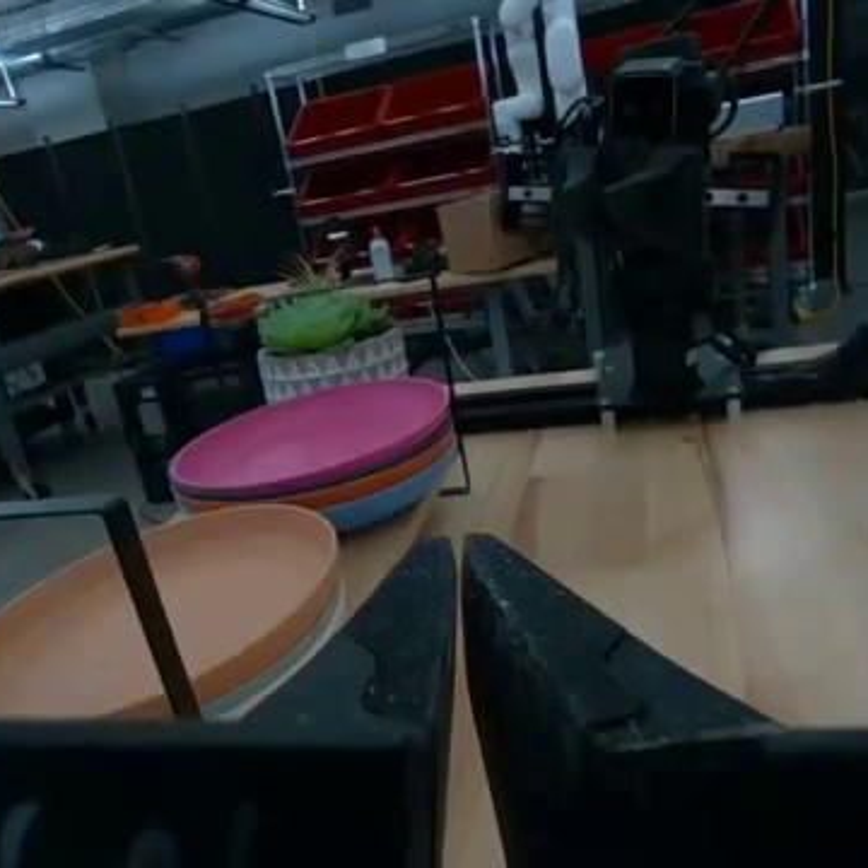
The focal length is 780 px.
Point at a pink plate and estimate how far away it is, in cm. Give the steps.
Location: (300, 444)
Edge pixels: (171, 480), (448, 403)
Size in pixels = √((448 - 171)² + (480 - 403)²) = 288 px
Actual size ≈ 18.7 cm
Depth = focal length × actual size / size in pixels = 780 × 18.7 / 288 = 50.6 cm
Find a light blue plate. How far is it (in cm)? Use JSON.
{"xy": [370, 509], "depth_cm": 47.6}
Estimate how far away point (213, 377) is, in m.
2.929
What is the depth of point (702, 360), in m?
0.736
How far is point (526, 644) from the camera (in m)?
0.074
